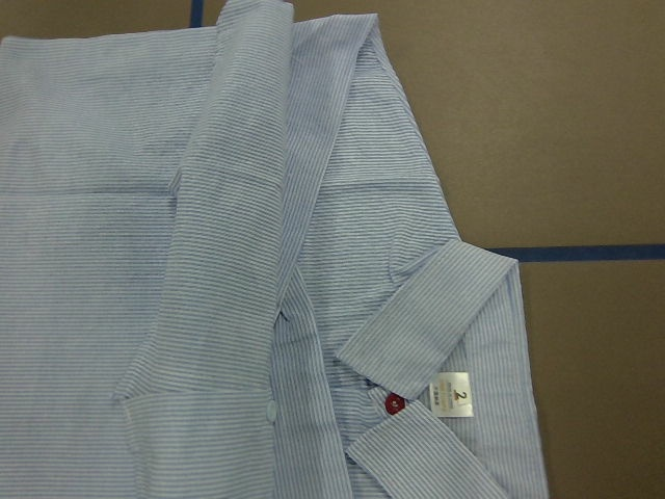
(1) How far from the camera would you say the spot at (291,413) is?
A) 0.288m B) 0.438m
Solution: A)
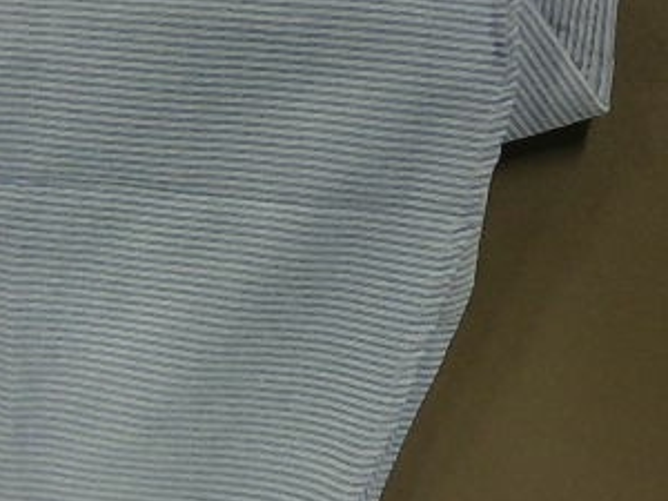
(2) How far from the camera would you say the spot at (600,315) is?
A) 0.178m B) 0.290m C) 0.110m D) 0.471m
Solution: B)
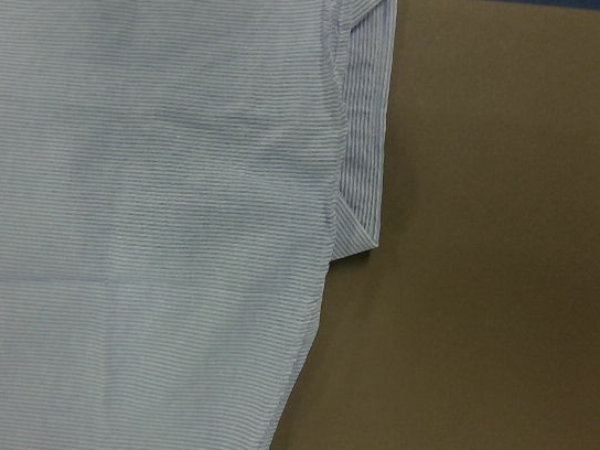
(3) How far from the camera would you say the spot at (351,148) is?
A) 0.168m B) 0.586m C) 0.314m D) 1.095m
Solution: C)
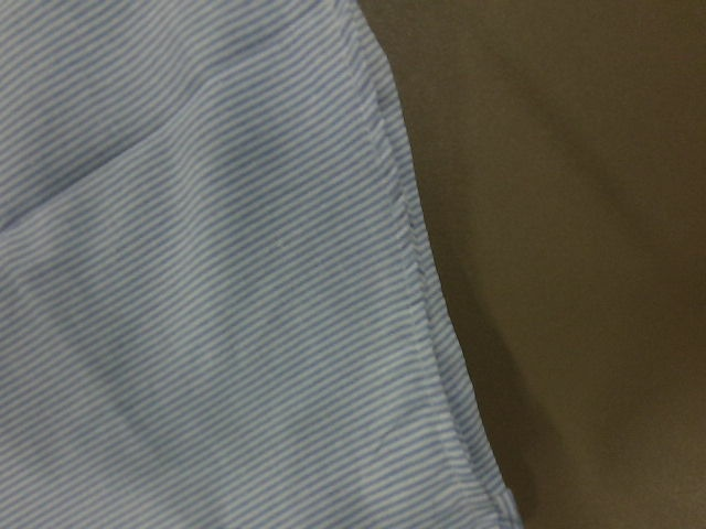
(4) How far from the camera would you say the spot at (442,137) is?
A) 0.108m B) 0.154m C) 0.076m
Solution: B)
